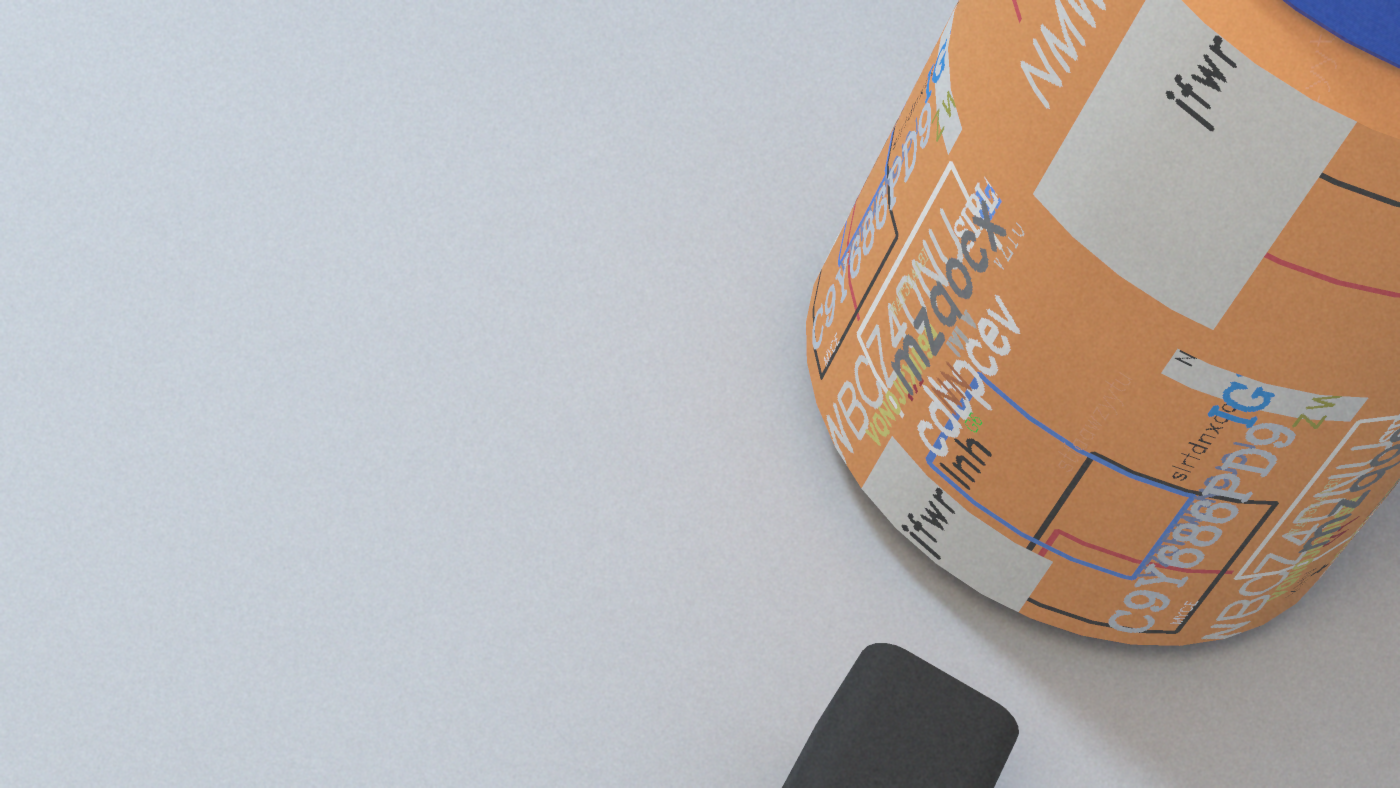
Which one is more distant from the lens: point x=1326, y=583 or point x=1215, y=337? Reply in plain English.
That would be point x=1326, y=583.

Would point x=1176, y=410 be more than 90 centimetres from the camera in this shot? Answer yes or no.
no

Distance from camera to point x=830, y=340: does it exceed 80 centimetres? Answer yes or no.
no

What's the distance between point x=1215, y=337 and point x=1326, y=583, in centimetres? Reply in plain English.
It's about 8.9 centimetres.

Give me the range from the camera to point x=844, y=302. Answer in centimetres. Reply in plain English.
About 40.5 centimetres from the camera.

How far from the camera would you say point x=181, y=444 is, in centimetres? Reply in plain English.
Its depth is about 38.4 centimetres.

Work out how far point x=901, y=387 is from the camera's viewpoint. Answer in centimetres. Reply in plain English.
I'd say 39.2 centimetres.

